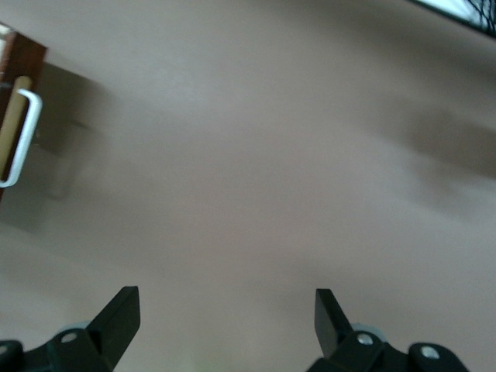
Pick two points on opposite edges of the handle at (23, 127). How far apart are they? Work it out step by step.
Physical span ≈ 15.5 cm
Endpoints: (13, 184), (30, 91)
Apparent span = √((30 - 13)² + (184 - 91)²) = 95 px
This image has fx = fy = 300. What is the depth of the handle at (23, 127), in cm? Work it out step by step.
Depth = focal length · physical span / apparent span = 300 · 15.5 / 95 = 48.9 cm
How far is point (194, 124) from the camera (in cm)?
63.8
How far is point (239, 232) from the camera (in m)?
0.66
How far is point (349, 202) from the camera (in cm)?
65.0
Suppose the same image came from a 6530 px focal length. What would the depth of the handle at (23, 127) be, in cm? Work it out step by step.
Depth = focal length · physical span / apparent span = 6530 · 15.5 / 95 = 1065.4 cm
